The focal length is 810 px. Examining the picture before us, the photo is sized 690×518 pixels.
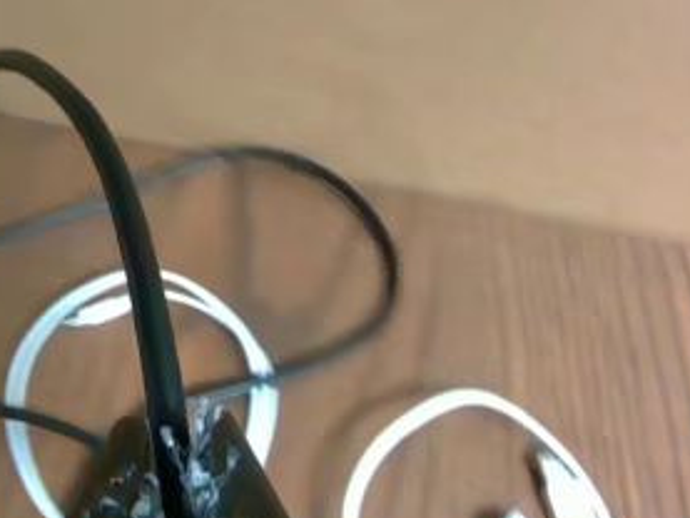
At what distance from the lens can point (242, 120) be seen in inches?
13.72

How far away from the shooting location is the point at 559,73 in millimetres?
313

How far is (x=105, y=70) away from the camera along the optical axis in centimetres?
32.6

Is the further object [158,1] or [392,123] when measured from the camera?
[392,123]

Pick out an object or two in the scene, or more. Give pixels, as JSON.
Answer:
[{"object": "black cable", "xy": [130, 232]}]

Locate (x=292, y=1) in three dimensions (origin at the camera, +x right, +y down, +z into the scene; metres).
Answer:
(-0.019, -0.093, 0.289)

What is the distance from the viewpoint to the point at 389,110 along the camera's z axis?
0.338m

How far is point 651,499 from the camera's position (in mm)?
337

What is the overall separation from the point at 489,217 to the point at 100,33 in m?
0.191

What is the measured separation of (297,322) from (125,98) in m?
0.121

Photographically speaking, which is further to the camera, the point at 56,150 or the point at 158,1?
the point at 56,150

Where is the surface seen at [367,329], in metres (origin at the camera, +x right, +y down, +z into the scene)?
(0.007, 0.029, 0.345)

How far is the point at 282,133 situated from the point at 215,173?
0.123ft

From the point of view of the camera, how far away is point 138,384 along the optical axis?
0.310 meters

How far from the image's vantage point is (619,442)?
0.346 metres

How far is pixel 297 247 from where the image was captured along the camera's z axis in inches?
14.02

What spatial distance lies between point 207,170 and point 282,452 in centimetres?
13.1

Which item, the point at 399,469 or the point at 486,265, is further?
the point at 486,265
